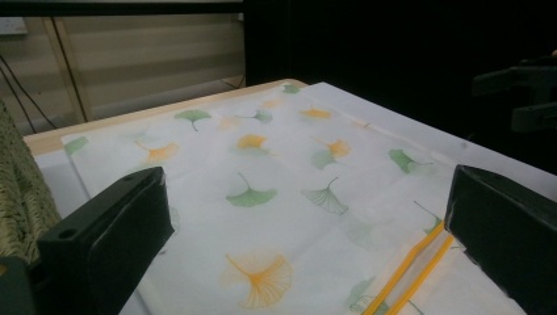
Relative to the camera, is the spot at column 241, row 251 nearer than the spot at column 121, row 28? True or false? -> True.
Using depth, how far is the spot at column 488, row 248 from the spot at column 241, row 251, in centimetres? -> As the crow flies, the spot at column 488, row 248 to the spot at column 241, row 251 is 21.0 cm.
Let me know the depth of the spot at column 434, row 139. Measure in centimetres. -> In this image, the depth of the spot at column 434, row 139 is roughly 44.8 cm.
